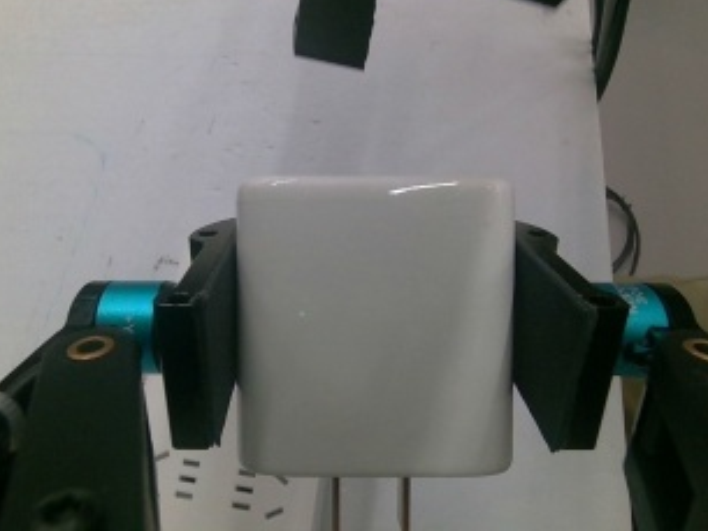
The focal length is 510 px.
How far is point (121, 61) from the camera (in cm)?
35.9
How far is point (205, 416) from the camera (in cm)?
7.4
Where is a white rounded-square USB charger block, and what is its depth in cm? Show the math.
Position in the image: (374, 256)
Endpoints: (240, 328), (509, 328)
Apparent size = 509 - 240 = 269 px
Real size ≈ 4.0 cm
Distance = focal length × real size / apparent size = 510 × 4.0 / 269 = 7.6 cm
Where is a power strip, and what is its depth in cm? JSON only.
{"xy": [219, 497], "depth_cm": 20.7}
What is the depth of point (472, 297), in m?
0.073
